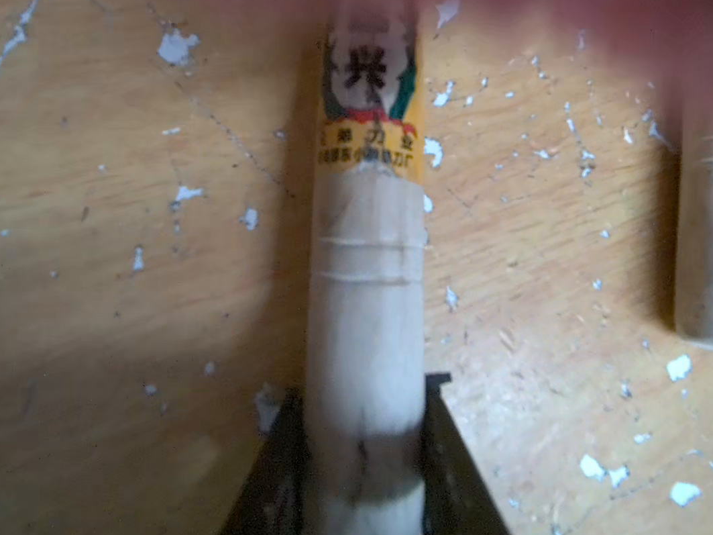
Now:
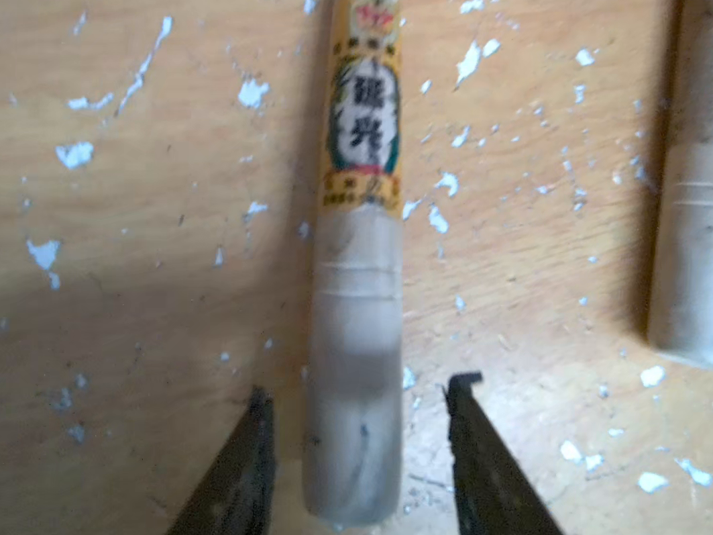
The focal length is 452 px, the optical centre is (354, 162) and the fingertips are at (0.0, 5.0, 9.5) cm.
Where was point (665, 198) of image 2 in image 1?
[687, 157]
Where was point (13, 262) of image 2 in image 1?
out of view
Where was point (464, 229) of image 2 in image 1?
[453, 207]
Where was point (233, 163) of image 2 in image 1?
[154, 137]
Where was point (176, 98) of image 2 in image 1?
[72, 55]
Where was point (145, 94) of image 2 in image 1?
[30, 51]
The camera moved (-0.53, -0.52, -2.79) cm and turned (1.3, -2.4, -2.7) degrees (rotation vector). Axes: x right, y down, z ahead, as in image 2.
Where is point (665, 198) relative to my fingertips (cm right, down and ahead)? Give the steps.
In image 1: (687, 157)
Lens distortion: small
With the camera's turn undone = (687, 157) rotated by (-1.3, 2.4, 2.7) degrees = (717, 184)
Disparity in x = 717 − 665 = 52 px
Pixels from centre = 717 − 354 = 363 px
Depth = (focal length × move right − pixels from centre × move ahead) ÷ disparity = (452 × (-0.53) − 363 × (-2.79)) ÷ 52 = (-239.56 − (-1012.77)) ÷ 52 = 773.21 ÷ 52 = 14.9 cm
Right of the camera = (x − centre x) × depth ÷ focal length = (665 − 354) × 14.9 ÷ 452 = 10.3 cm
Down from the camera = (y − centre y) × depth ÷ focal length = (198 − 162) × 14.9 ÷ 452 = 1.2 cm
Offset = (right, down, depth) − fingertips = (10.3, 1.2, 14.9) − (0.0, 5.0, 9.5) = (10.3, -3.8, 5.4) cm
If I closed now, would that point be between the fingertips? no
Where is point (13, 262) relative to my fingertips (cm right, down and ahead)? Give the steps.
In image 1: out of view, so can't triangulate
Estimated depth ≈ 11.5 cm
Right of the camera = (x − centre x) × depth ÷ focal length = (13 − 354) × 11.5 ÷ 452 = -8.7 cm
Down from the camera = (y − centre y) × depth ÷ focal length = (262 − 162) × 11.5 ÷ 452 = 2.5 cm
Offset = (right, down, depth) − fingertips = (-8.7, 2.5, 11.5) − (0.0, 5.0, 9.5) = (-8.7, -2.5, 2.0) cm
If I closed now, would that point be between the fingertips? no
